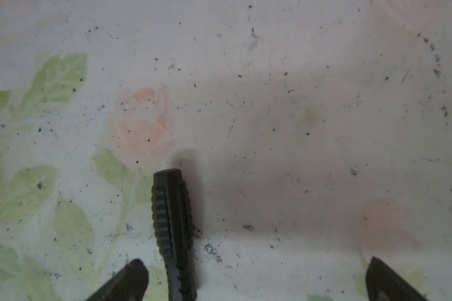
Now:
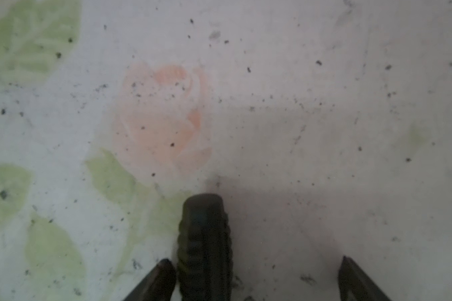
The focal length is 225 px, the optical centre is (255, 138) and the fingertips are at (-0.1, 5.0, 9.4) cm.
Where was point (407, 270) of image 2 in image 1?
[318, 213]
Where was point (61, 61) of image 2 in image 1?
[75, 94]
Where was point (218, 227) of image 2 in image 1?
[175, 187]
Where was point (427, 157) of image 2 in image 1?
[320, 130]
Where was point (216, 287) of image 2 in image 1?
[177, 230]
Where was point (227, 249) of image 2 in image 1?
[184, 204]
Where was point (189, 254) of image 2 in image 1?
[157, 209]
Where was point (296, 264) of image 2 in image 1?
[239, 216]
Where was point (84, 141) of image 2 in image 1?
[91, 143]
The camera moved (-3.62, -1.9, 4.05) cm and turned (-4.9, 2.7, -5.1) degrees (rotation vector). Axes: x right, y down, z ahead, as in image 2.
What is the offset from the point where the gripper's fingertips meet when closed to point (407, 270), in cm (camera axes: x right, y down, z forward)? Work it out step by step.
Same point in image 1: (318, 213)
Lens distortion: small
With the camera's turn undone = (318, 213) rotated by (4.9, -2.7, 5.1) degrees = (300, 196)
Parallax in x = 300 - 407 = -107 px
Pixels from centre = 300 - 255 = 45 px
Depth = (focal length * move right - pixels from centre * move ahead) / parallax = (225 * (-3.62) - 45 * 4.05) / (-107) = (-814.5 - 182.25) / (-107) = -996.75 / (-107) = 9.3 cm
Right of the camera ~ 6.3 cm
Down from the camera ~ 5.1 cm
Offset = (right, down, depth) - fingertips = (6.3, 5.1, 9.3) - (-0.1, 5.0, 9.4) = (6.4, 0.1, -0.1) cm
Is that point where the fingertips would close? no
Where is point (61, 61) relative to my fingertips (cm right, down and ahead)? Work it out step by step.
Same point in image 1: (75, 94)
Lens distortion: small
With the camera's turn undone = (75, 94) rotated by (4.9, -2.7, 5.1) degrees = (58, 54)
Parallax in y = 54 - 61 = -7 px, too small to triangulate
Estimated depth ~ 9.0 cm
Right of the camera ~ -7.8 cm
Down from the camera ~ -2.9 cm
Offset = (right, down, depth) - fingertips = (-7.8, -2.9, 9.0) - (-0.1, 5.0, 9.4) = (-7.7, -7.9, -0.4) cm
Is that point where the fingertips would close? no
